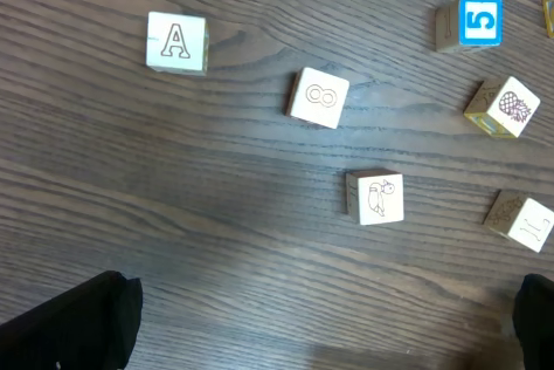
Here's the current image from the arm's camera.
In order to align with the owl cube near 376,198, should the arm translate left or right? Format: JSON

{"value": "right"}

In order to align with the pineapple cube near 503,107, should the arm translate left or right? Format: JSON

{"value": "right"}

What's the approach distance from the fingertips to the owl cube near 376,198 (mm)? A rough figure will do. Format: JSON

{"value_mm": 134}

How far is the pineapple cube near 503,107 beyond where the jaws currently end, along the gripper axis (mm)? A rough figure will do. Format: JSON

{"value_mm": 170}

